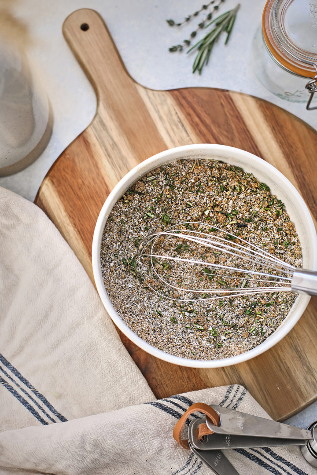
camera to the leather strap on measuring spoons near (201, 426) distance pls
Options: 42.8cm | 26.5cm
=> 42.8cm
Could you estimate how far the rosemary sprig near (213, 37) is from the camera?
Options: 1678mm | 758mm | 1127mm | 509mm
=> 509mm
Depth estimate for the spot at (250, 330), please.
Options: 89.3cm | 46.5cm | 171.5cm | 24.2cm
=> 46.5cm
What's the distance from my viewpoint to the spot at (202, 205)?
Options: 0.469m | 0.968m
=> 0.469m
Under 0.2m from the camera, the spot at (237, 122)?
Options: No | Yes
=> No
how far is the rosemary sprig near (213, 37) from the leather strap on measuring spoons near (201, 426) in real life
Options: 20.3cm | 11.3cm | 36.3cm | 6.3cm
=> 36.3cm
